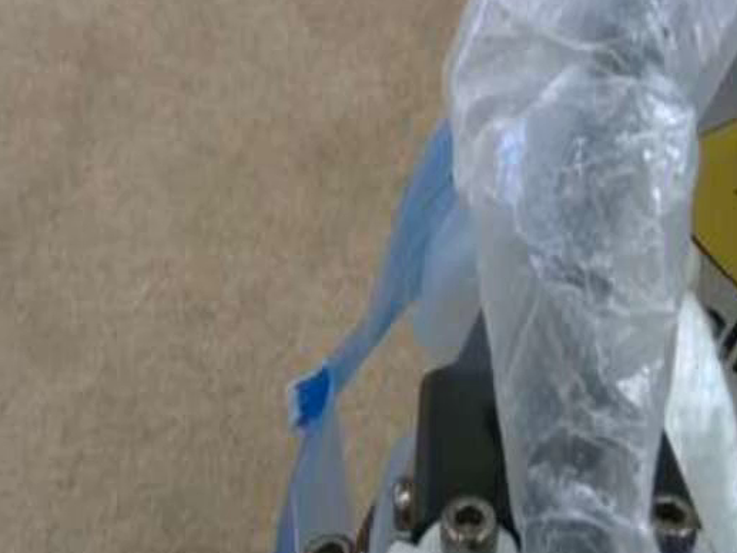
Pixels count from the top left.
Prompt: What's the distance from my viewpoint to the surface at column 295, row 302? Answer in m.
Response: 0.537 m

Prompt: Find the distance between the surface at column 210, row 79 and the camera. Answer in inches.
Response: 25.6 in

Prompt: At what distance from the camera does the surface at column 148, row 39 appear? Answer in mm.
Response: 668 mm

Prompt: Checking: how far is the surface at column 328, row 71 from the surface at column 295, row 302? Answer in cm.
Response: 20.7 cm

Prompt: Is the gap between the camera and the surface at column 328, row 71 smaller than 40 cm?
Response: no

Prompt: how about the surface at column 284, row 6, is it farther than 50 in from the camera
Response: no

